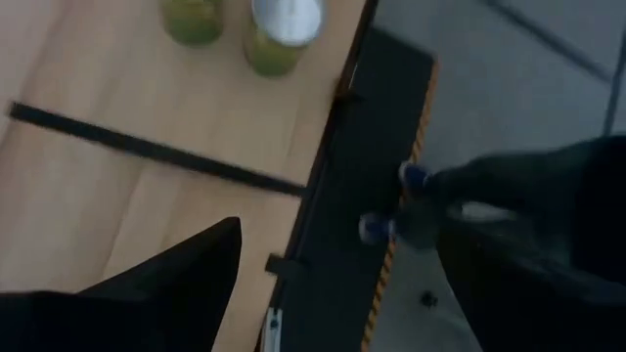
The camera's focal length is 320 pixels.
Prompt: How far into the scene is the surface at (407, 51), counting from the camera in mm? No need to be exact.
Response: approx. 1332 millimeters

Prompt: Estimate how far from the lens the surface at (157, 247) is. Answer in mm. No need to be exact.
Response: approx. 378 millimeters

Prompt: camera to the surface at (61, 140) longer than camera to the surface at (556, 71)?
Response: nope

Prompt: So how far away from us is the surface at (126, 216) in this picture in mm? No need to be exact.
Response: approx. 369 millimeters

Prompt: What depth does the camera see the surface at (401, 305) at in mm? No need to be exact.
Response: approx. 1411 millimeters

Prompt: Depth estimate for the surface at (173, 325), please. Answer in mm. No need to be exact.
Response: approx. 64 millimeters

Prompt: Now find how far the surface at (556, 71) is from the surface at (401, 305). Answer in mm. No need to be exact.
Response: approx. 1495 millimeters

